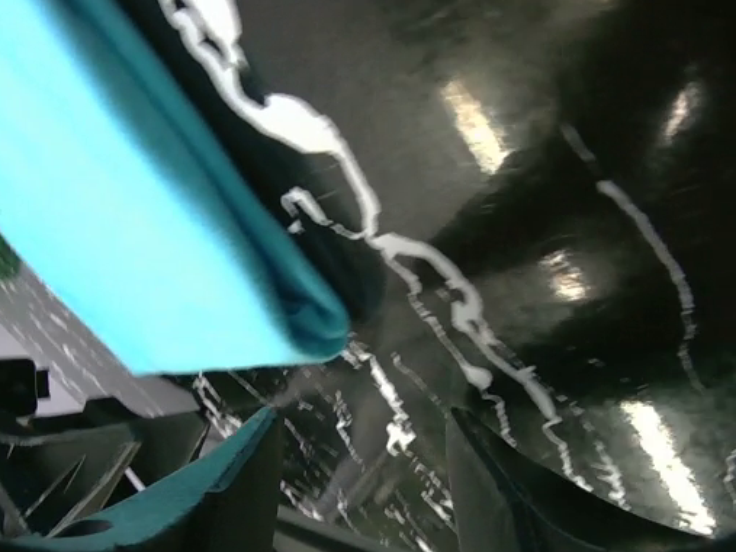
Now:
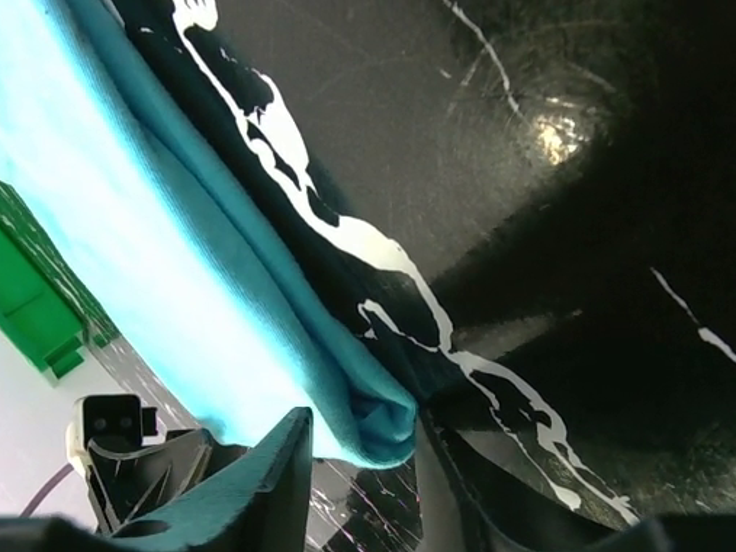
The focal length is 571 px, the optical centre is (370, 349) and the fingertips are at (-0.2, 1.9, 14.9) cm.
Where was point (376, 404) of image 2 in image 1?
[306, 302]
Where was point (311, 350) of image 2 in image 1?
[243, 243]
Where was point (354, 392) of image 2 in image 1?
[285, 292]
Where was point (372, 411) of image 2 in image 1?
[302, 308]
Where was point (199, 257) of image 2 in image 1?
[119, 134]
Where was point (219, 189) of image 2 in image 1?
[141, 66]
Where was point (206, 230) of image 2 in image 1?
[128, 105]
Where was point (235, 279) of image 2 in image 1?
[161, 158]
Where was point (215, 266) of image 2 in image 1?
[138, 144]
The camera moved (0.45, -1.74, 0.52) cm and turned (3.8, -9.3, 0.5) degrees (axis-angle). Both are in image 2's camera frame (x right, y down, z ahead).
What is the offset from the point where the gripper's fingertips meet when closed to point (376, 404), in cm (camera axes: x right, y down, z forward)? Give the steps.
Same point in image 1: (306, 302)
Lens distortion: small
Corrected for the turn = (306, 302) rotated by (-3.8, 9.3, -0.5) degrees = (399, 340)
Parallax in y = 340 - 404 = -64 px
Pixels from centre = 340 - 349 = -9 px
Depth = (focal length * move down - pixels from centre * move ahead) / parallax = (571 * (-1.74) - (-9) * 0.52) / (-64) = (-993.54 - (-4.68)) / (-64) = -988.86 / (-64) = 15.5 cm
Right of the camera = (x - centre x) * depth / focal length = (376 - 370) * 15.5 / 571 = 0.2 cm
Down from the camera = (y - centre y) * depth / focal length = (404 - 349) * 15.5 / 571 = 1.5 cm
From the fingertips = (right, down, depth) - fingertips = (0.2, 1.5, 15.5) - (-0.2, 1.9, 14.9) = (0.4, -0.4, 0.6) cm
Between the fingers? maybe
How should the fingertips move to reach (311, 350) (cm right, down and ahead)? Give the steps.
Same point in image 1: (243, 243)
Lens distortion: small
Corrected for the turn = (243, 243) rotated by (-3.8, 9.3, -0.5) degrees = (338, 284)
Parallax in y = 284 - 350 = -66 px
Pixels from centre = 284 - 349 = -65 px
Depth = (focal length * move down - pixels from centre * move ahead) / parallax = (571 * (-1.74) - (-65) * 0.52) / (-66) = (-993.54 - (-33.8)) / (-66) = -959.74 / (-66) = 14.5 cm
Right of the camera = (x - centre x) * depth / focal length = (311 - 370) * 14.5 / 571 = -1.5 cm
Down from the camera = (y - centre y) * depth / focal length = (350 - 349) * 14.5 / 571 = 0.0 cm
From the fingertips = (right, down, depth) - fingertips = (-1.5, 0.0, 14.5) - (-0.2, 1.9, 14.9) = (-1.3, -1.9, -0.4) cm
Between the fingers? maybe
